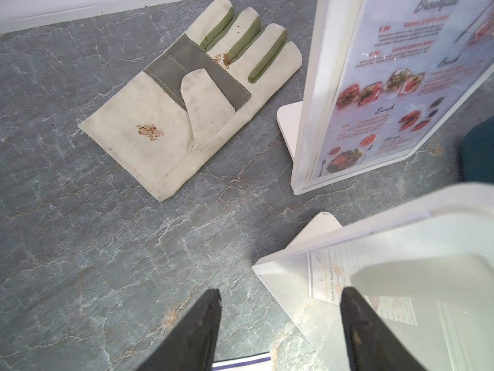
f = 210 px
**Question:** sideways + vertical offset from gripper axis to the stained glove at <165, 122>
Roughly is fine.
**Answer:** left by 133 millimetres and up by 35 millimetres

**Question:** In this image, how far are the gripper's fingertips from the DIM SUM INN menu at <425, 47>? Roughly is fine.
**Answer:** about 161 millimetres

**Question:** How far to go forward till I'm level with the stained glove at <165, 122>? Roughly is fine.
**Answer:** about 192 millimetres

